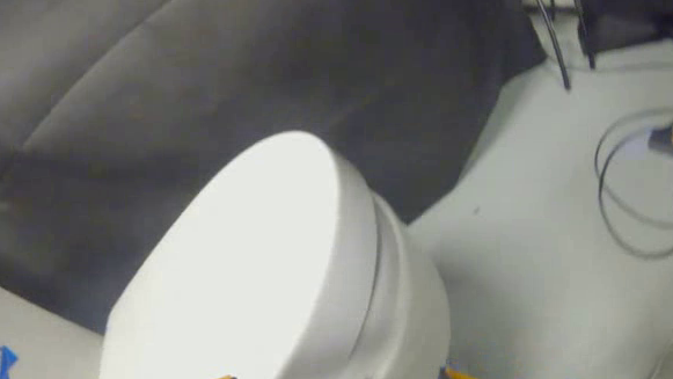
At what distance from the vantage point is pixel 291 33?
1.855 ft

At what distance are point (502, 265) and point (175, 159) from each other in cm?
55.8

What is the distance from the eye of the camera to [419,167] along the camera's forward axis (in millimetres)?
730

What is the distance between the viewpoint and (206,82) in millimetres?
569

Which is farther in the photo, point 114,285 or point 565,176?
point 114,285

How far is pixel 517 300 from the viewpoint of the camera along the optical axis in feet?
1.417

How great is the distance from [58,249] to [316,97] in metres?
0.604

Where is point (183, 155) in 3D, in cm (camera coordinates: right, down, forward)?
(-26.1, -7.2, 61.6)

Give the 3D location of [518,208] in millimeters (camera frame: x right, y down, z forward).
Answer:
(287, 26, 553)

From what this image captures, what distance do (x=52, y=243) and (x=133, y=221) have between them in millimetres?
196

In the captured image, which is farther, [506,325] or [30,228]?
[30,228]

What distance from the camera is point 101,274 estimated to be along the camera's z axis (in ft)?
2.180

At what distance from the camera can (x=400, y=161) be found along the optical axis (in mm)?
716

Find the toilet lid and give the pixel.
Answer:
[236,271]

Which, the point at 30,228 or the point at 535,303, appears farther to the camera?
the point at 30,228

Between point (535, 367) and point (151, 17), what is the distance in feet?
2.497

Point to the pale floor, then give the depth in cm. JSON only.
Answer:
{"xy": [572, 271], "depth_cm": 40.2}

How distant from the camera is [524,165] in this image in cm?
61.6

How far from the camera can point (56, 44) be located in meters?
0.452
